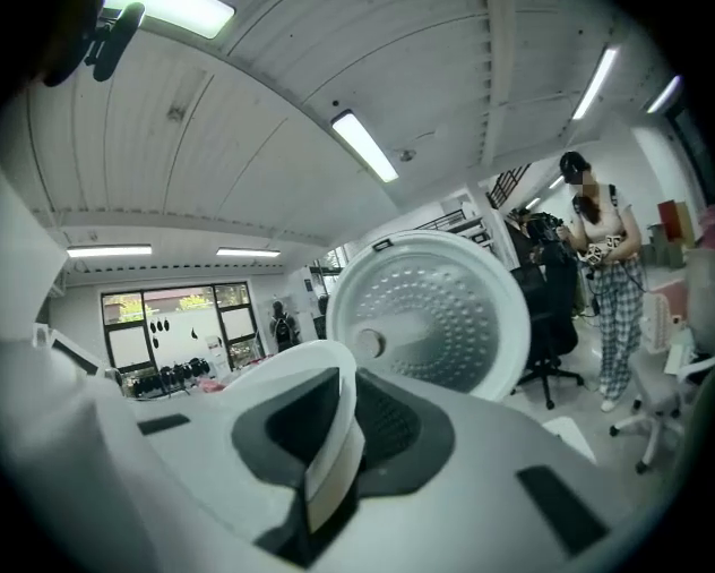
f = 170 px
Pixel [418, 140] or pixel [422, 266], farther from camera?
pixel [418, 140]
Compare the depth of pixel [418, 147] and pixel [315, 211]; which is closer to the camera?
pixel [418, 147]
Which is closer to the camera if you compare pixel [300, 184] and pixel [432, 349]?
pixel [432, 349]
Depth estimate for pixel [423, 266], please. Roughly is fine.
0.2m
